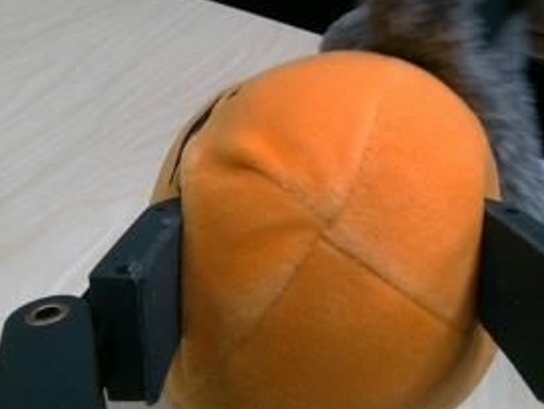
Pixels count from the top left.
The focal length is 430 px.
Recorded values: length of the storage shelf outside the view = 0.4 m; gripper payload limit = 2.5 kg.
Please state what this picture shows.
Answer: The picture shows a rounded orange plush object with crossing seams positioned between two dark gripper jaws above a pale surface.
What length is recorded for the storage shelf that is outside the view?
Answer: 0.4 m
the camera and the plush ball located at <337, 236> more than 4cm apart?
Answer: yep
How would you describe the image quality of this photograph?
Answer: The image is somewhat soft and low in resolution, although the main subject remains clear.
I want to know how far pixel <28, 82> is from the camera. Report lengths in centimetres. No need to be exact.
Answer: 32cm
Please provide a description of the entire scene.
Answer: A rounded orange plush item with visible seams occupies the centre of the view, with a black gripper jaw on either side of it. Behind it, at the upper right, is a furry grey and brown object. The surface beneath is pale with a faint streaked pattern.
